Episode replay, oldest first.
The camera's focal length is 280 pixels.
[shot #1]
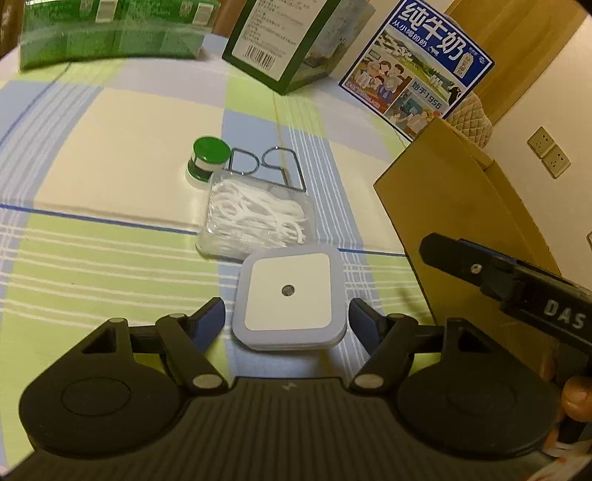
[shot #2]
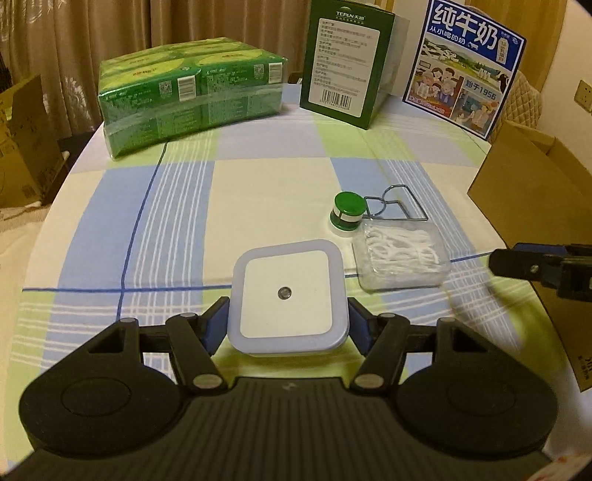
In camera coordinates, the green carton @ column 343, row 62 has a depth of 0.351 m.
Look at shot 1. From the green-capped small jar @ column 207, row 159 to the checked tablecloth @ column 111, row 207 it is 0.079 m.
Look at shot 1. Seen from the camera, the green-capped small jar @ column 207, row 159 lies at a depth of 0.190 m.
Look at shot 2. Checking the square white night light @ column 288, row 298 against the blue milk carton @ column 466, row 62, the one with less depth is the square white night light.
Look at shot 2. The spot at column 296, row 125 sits 0.395 m from the camera.
